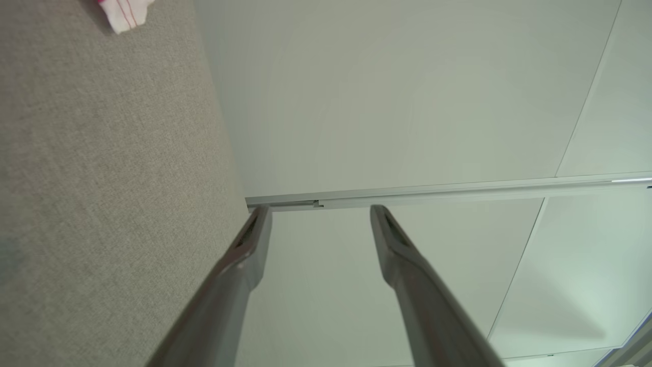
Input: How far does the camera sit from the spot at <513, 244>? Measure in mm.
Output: 930 mm
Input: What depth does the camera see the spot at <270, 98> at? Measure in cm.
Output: 64 cm
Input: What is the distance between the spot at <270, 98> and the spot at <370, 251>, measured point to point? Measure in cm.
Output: 61 cm
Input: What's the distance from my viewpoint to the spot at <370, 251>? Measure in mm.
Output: 916 mm
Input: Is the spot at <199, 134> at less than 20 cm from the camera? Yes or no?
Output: no
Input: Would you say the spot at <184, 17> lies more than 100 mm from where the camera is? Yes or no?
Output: yes
